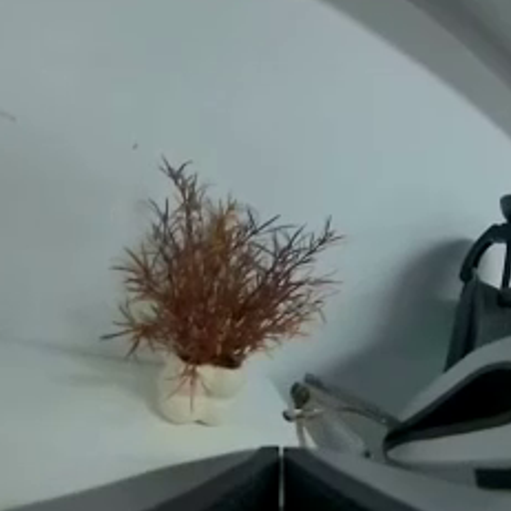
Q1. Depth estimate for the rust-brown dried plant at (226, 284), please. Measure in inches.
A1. Roughly 13.1 in.

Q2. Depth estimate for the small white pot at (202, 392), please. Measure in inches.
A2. Roughly 13.6 in.

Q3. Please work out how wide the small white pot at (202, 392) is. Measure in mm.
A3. That'd be about 82 mm.

